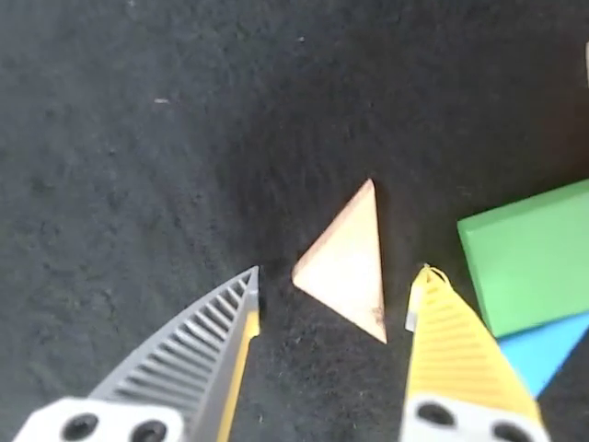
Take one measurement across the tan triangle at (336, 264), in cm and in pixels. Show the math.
Actual span ≈ 2.4 cm
Edges: (293, 267), (381, 261)
Span in pixels = √((381 - 293)² + (267 - 261)²) = 88 px
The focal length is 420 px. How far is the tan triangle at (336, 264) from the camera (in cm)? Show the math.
Distance from the camera = focal length × actual span / span in pixels = 420 × 2.4 / 88 = 11.5 cm
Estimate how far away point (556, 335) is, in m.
0.12
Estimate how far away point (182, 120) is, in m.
0.10
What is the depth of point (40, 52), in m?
0.10
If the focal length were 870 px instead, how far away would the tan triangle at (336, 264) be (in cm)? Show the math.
Distance from the camera = focal length × actual span / span in pixels = 870 × 2.4 / 88 = 23.7 cm
